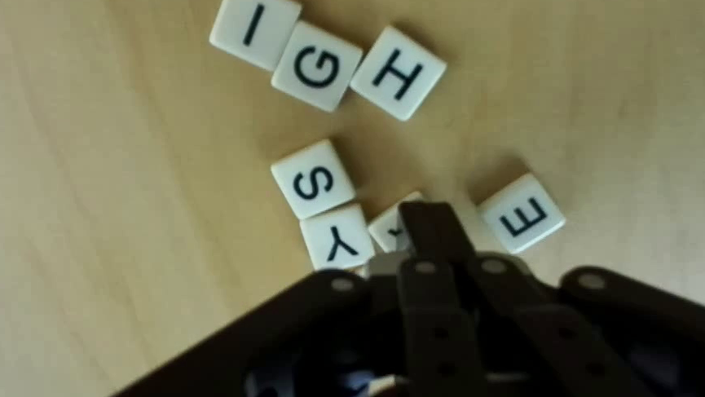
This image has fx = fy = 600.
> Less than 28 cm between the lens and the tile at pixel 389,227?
yes
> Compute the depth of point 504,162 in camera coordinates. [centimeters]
about 17.0 cm
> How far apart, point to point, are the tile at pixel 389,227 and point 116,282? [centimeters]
about 8.8 cm
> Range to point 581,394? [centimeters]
about 8.7 cm
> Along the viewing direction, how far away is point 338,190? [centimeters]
about 16.9 cm
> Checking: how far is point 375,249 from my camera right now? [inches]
about 7.1 in
